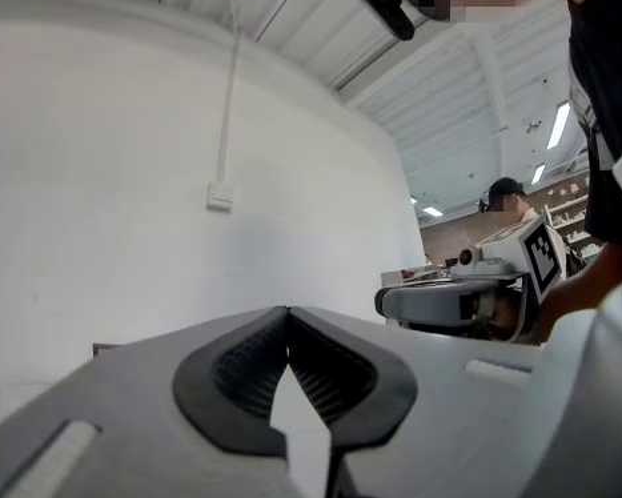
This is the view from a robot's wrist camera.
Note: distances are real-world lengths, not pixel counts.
Q: Measure the straight-line distance from pixel (356, 235) to pixel (155, 104).
A: about 47 inches
Q: Is pixel (155, 104) located more distant from the camera compared to pixel (356, 235)?
A: no
Q: Pixel (191, 132) is how far from pixel (164, 84)?
A: about 11 inches
